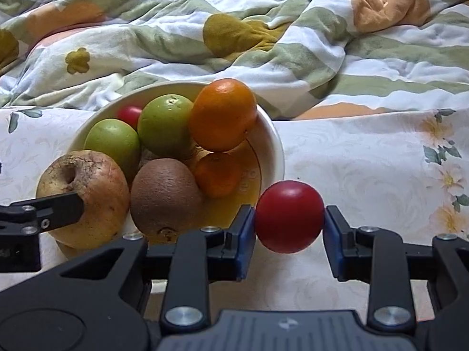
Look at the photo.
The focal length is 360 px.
If a bug swapped left and right in a detector, which object would it wrongly call the left one, the apple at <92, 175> or the large orange at <224, 111>?
the large orange
Suppose scene points in front of the lens get negative z values. Which object's z is the maximum of the two, the red tomato at <291, 209> or the kiwi?
the red tomato
Tap the apple on its left side, camera view. Does the apple end up farther or closer, relative to the red tomato at <291, 209>?
closer
To stop the kiwi from being pushed sideways into the red tomato at <291, 209>, which side of the kiwi should a stopper go on, right or left, as the camera sees it?
right
If pixels are streamed from the bottom row upward, does the large orange at <224, 111> arrive before the kiwi?
no
